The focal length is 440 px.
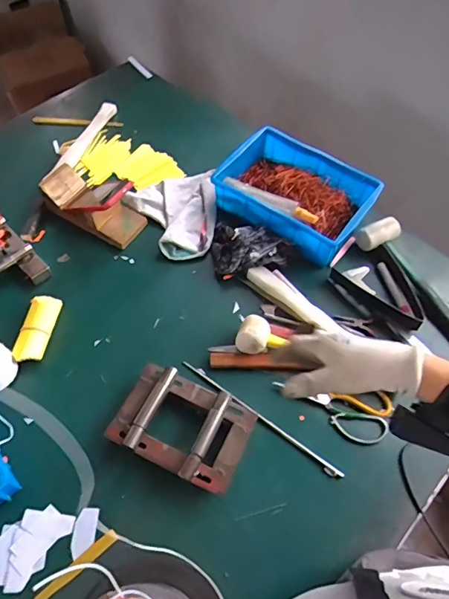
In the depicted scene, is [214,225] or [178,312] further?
[214,225]

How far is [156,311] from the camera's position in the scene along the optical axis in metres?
0.81

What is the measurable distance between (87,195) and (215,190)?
0.28m

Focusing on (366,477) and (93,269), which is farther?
(93,269)

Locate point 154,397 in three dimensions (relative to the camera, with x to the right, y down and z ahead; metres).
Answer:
(-0.109, 0.151, 0.681)

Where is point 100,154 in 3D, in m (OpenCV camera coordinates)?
(-0.289, -0.338, 1.029)

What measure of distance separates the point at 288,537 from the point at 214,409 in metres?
0.23

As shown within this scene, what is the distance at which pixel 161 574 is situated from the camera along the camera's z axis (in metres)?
0.58

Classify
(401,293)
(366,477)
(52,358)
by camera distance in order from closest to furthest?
(366,477) → (52,358) → (401,293)

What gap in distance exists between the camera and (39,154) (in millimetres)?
1070

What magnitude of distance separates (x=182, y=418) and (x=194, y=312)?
19.4 centimetres

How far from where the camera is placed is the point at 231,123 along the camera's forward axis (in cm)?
116.2

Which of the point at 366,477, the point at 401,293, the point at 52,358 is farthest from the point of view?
the point at 401,293

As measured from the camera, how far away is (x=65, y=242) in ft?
2.95

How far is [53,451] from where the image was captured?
0.68 metres

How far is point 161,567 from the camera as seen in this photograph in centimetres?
58.3

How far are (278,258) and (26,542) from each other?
616 mm

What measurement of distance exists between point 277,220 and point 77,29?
2243 mm

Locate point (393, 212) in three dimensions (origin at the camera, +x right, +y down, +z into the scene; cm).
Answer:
(66.1, -34.1, 172.1)

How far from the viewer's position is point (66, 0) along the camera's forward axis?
7.662 ft

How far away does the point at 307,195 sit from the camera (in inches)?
34.87

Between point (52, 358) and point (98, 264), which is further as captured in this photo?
point (98, 264)
